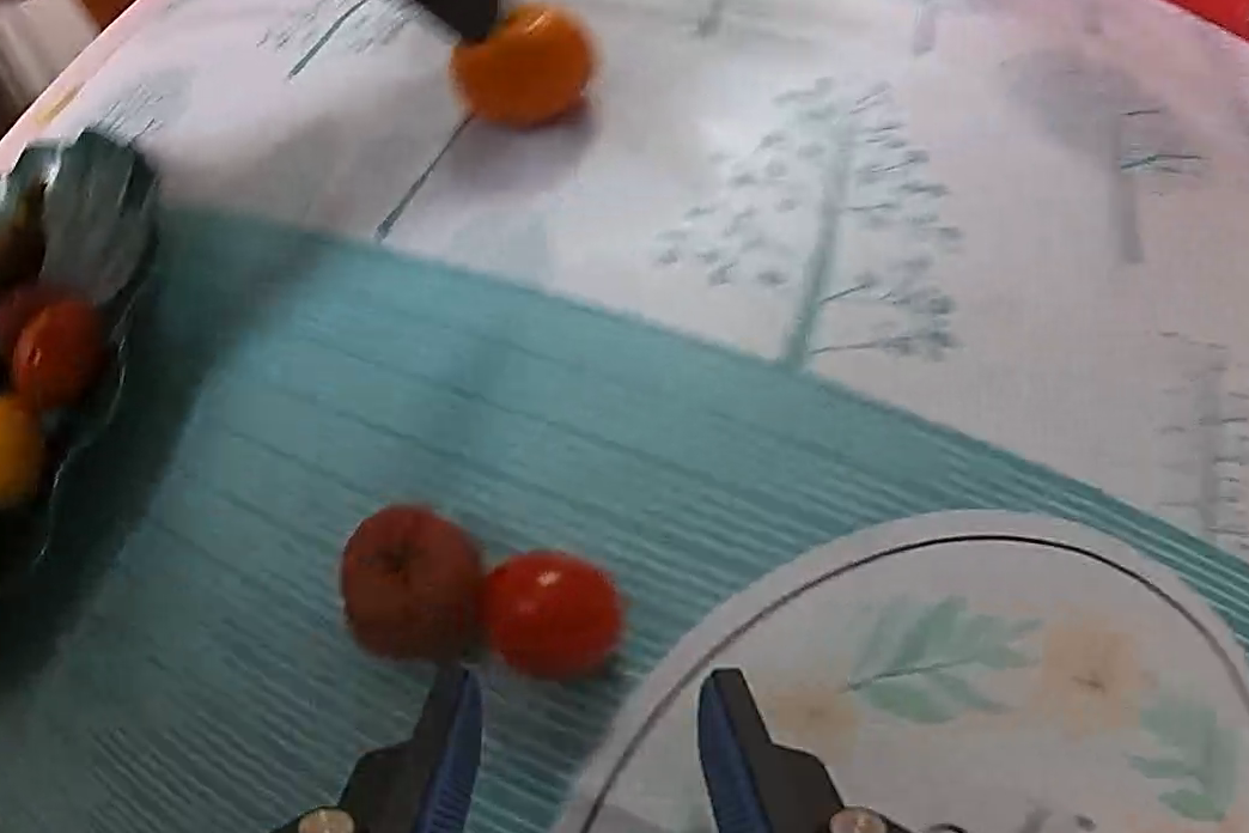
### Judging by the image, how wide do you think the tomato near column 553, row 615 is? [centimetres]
Around 3 centimetres, I'd say.

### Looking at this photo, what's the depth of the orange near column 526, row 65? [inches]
8 inches or so.

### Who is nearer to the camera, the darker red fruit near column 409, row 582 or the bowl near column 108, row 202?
The darker red fruit is nearer the lens.

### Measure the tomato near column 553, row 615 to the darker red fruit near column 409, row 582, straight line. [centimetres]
Close to 3 centimetres.

